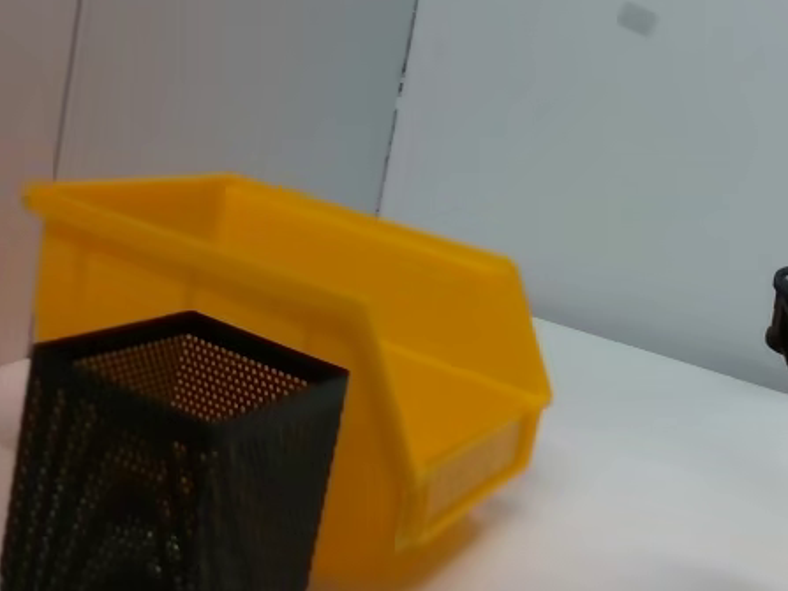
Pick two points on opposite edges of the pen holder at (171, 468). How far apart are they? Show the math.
True size ~ 9.9 cm
Edges: (16, 451), (335, 451)
Apparent size = 335 - 16 = 319 px
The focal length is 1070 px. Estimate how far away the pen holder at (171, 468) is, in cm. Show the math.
Distance from the camera = focal length * true size / apparent size = 1070 * 9.9 / 319 = 33.2 cm
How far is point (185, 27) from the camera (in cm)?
67.4
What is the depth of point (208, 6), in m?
0.69
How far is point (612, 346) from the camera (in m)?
0.88
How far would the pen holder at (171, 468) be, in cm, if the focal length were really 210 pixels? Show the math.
Distance from the camera = focal length * true size / apparent size = 210 * 9.9 / 319 = 6.5 cm
